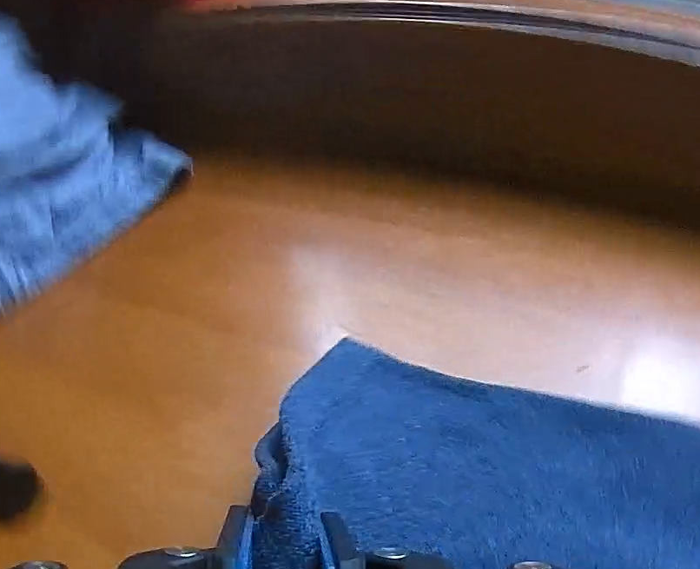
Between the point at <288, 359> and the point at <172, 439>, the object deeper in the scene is the point at <288, 359>.
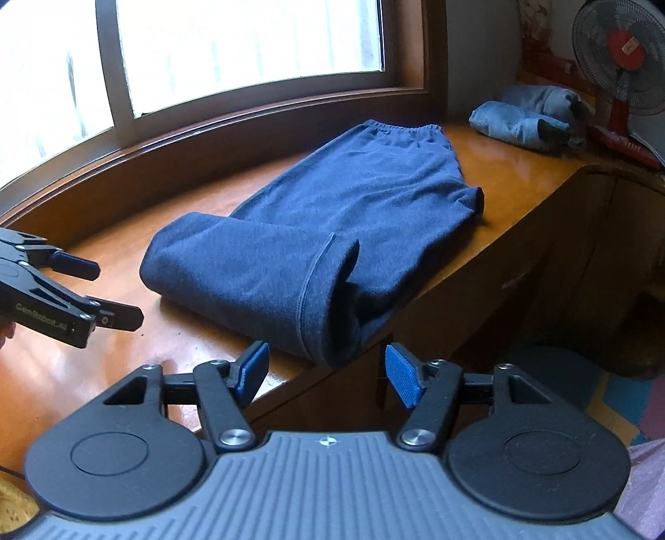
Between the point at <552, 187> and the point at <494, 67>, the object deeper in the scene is the point at <494, 67>.
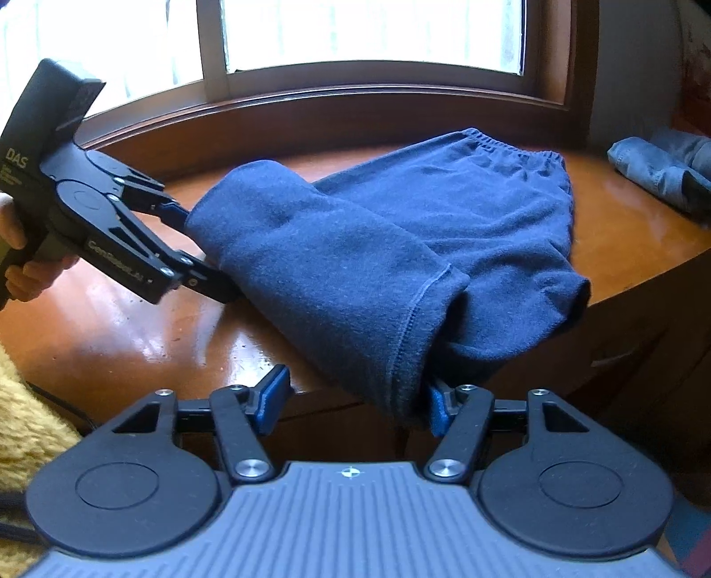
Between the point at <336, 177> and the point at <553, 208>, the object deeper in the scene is the point at <336, 177>.
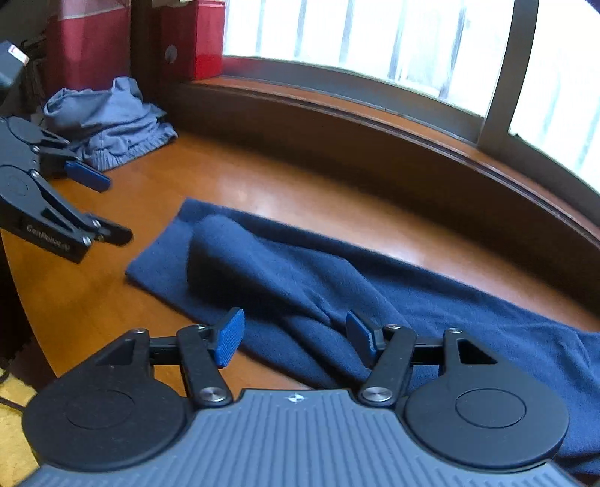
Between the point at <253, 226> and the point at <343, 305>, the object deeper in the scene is the point at <253, 226>.
